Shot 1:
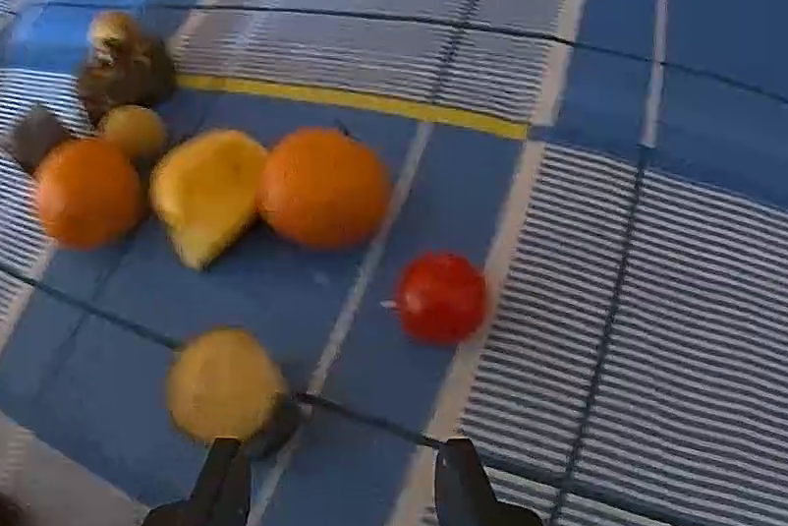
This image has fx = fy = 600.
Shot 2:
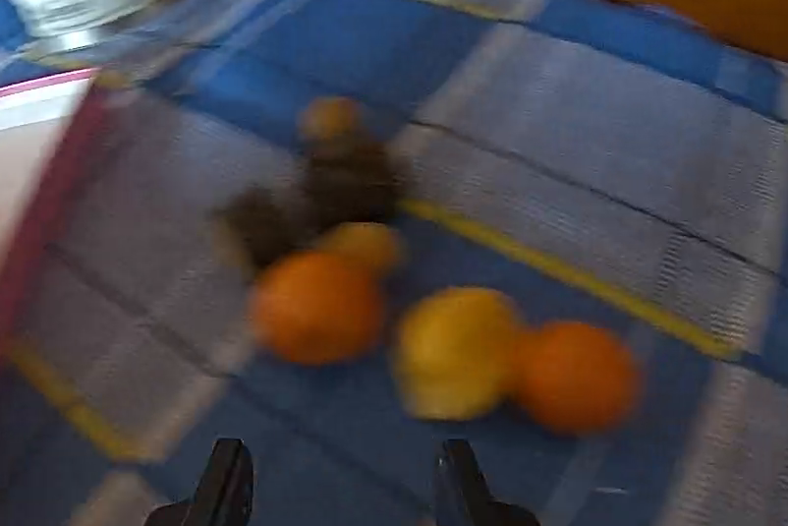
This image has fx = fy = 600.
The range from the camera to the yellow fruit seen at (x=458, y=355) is 188 mm.
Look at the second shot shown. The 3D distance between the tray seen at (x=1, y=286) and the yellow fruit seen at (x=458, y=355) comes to 191 mm.
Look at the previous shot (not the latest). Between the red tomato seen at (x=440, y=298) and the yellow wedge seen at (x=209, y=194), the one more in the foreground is the red tomato.
